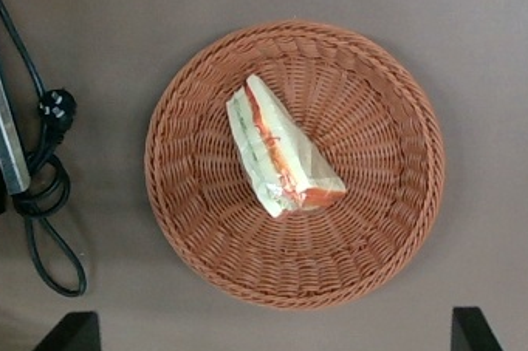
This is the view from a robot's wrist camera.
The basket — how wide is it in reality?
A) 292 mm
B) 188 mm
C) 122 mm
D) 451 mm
A)
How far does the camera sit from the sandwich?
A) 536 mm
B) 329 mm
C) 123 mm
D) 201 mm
A)
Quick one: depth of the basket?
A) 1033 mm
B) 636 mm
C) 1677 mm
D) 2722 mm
B)
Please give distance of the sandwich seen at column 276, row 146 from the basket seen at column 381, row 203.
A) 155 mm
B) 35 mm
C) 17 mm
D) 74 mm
A)
